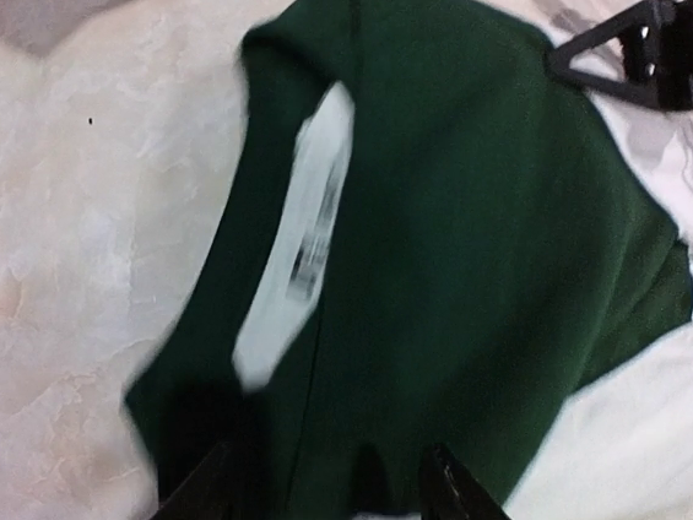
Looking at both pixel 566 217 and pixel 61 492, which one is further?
pixel 566 217

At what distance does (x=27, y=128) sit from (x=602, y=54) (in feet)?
1.187

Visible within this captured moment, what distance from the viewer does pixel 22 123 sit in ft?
0.495

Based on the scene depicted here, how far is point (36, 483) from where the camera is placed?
0.402 ft

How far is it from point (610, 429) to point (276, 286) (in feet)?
0.617

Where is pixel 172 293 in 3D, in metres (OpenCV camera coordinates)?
(-0.068, 0.013, 0.153)

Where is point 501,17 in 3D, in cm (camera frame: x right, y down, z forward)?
(9.6, -14.7, 21.4)

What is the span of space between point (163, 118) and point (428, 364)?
15.4 centimetres

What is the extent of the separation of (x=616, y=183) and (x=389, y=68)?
0.134 m

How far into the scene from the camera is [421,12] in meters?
0.195

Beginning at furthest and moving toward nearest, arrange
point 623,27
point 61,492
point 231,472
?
point 623,27 > point 61,492 > point 231,472

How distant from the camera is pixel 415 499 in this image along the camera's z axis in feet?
0.487

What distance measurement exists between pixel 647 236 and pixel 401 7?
0.601 feet

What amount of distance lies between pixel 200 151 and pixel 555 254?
0.528 feet

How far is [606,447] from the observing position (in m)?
0.179

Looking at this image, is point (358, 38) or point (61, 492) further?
point (358, 38)

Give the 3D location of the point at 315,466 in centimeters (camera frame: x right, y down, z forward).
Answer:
(-1.1, 7.9, 14.6)

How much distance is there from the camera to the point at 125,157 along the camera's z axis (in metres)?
0.159

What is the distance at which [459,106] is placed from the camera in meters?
0.184

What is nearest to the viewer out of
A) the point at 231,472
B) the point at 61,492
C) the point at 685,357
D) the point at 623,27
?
the point at 231,472

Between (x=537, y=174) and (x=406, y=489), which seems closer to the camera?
(x=406, y=489)

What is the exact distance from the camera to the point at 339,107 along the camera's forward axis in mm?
174

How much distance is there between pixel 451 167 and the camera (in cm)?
17.5
